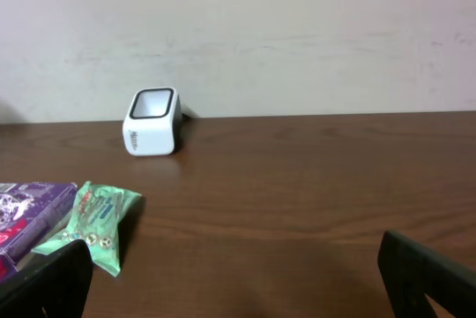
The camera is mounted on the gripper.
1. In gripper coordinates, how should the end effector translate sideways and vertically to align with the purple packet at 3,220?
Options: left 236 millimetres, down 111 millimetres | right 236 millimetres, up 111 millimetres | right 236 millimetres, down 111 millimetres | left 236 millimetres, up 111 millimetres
left 236 millimetres, down 111 millimetres
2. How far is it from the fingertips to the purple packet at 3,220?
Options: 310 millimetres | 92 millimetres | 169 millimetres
310 millimetres
